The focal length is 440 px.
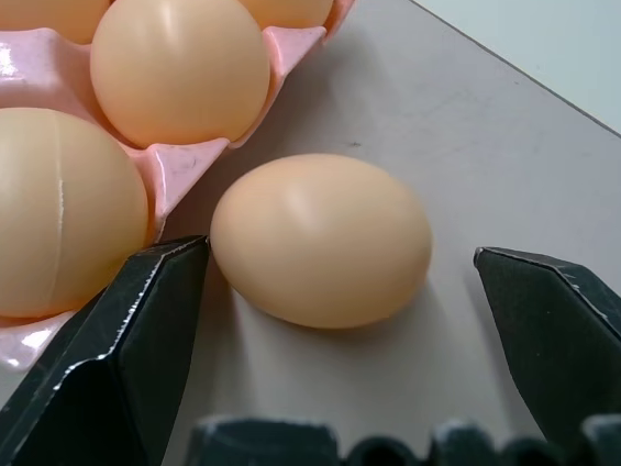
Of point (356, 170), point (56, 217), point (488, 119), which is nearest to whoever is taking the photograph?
point (56, 217)

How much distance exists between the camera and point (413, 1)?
17.3 centimetres

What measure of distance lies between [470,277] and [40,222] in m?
0.095

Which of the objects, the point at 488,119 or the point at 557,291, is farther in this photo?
the point at 488,119

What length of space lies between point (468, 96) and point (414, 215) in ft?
0.266

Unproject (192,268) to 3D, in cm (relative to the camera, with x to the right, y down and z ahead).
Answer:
(-2.3, 0.7, 8.6)

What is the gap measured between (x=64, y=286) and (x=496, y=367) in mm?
92

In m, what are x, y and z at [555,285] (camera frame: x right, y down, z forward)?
(0.041, 0.009, 0.072)

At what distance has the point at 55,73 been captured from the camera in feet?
0.306

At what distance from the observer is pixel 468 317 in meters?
0.106

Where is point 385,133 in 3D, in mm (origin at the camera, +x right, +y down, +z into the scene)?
(23, -31, 135)

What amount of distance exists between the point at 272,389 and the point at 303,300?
26 millimetres

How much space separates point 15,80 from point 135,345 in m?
0.066

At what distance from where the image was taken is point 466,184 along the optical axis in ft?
0.423

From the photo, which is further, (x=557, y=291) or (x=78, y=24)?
(x=78, y=24)

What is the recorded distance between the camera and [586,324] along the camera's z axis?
0.065 metres

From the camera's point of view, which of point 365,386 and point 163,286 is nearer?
point 163,286

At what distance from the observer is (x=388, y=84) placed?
5.74 inches

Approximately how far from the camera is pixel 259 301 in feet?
0.281

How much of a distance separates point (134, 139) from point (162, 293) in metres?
0.042

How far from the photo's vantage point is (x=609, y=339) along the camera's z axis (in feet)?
0.201

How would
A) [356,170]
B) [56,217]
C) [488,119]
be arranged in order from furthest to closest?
[488,119]
[356,170]
[56,217]

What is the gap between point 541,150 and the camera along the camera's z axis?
0.461 ft
